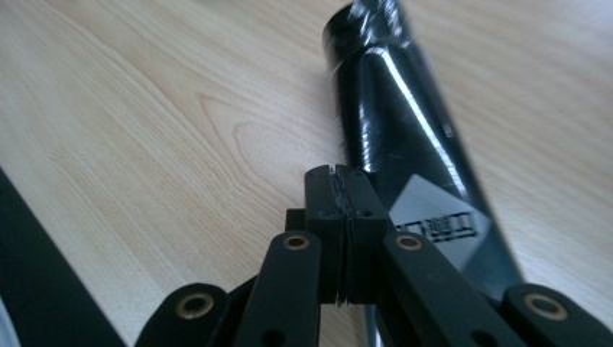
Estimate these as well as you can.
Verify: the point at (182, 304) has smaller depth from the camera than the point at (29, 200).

yes

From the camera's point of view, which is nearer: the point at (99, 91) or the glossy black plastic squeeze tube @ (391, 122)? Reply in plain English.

The glossy black plastic squeeze tube @ (391, 122) is nearer the lens.

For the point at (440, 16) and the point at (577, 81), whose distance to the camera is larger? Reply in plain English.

The point at (440, 16) sits farther back.

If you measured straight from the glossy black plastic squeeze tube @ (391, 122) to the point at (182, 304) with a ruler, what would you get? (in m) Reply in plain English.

About 0.088 m.

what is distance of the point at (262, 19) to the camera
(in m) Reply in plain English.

It's 0.181 m away.

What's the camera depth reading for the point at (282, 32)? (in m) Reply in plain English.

0.175 m.

